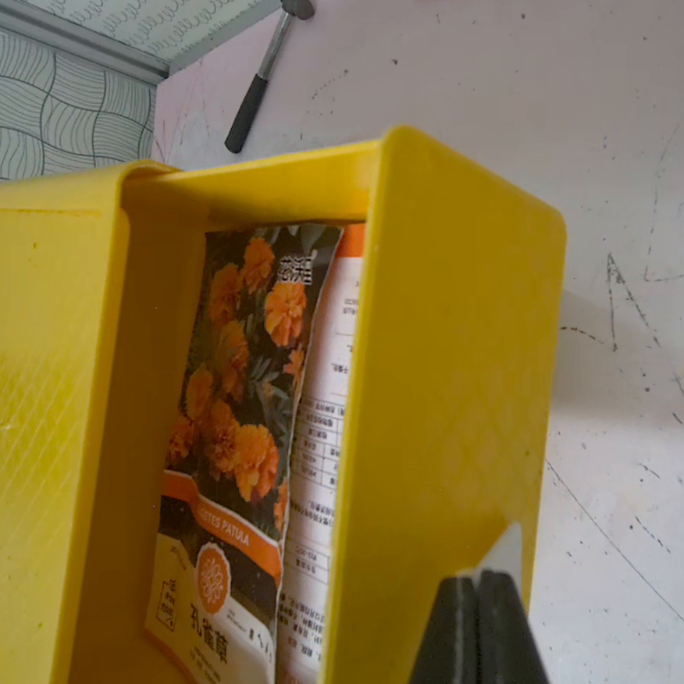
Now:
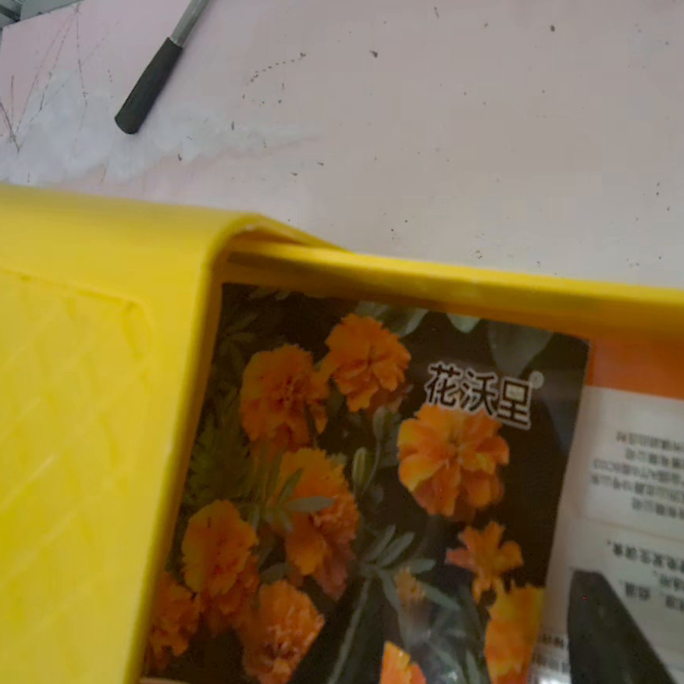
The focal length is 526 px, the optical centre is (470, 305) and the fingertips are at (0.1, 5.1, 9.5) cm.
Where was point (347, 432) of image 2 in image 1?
[246, 307]
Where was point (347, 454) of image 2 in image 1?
[245, 319]
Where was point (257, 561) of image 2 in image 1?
[212, 392]
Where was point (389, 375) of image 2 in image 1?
[265, 270]
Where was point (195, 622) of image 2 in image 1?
[192, 437]
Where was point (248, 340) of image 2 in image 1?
[215, 264]
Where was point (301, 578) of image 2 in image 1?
[226, 395]
